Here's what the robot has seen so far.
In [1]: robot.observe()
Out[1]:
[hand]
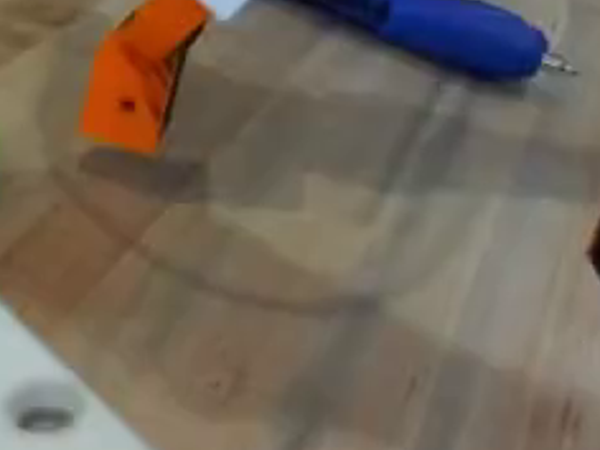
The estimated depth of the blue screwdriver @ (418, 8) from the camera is 0.609 metres.
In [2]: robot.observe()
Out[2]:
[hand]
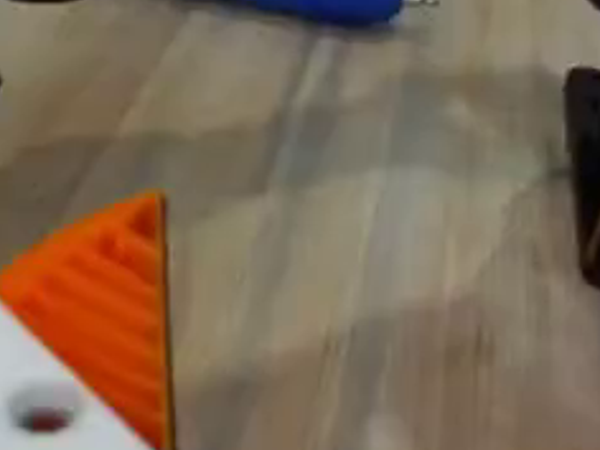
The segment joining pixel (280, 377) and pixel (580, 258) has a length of 0.169 metres.
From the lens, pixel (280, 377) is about 0.379 metres away.
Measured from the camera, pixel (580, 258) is 0.463 metres away.
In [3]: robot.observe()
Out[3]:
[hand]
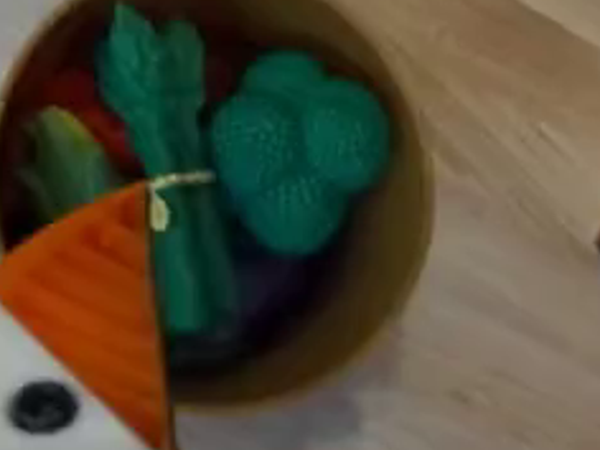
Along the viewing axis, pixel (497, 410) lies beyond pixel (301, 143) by 0.129 metres.
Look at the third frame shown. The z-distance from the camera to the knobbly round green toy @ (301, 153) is 0.283 metres.
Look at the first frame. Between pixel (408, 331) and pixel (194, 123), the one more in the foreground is pixel (408, 331).
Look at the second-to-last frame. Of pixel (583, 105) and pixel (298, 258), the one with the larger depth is pixel (583, 105).
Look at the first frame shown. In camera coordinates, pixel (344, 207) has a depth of 0.486 metres.
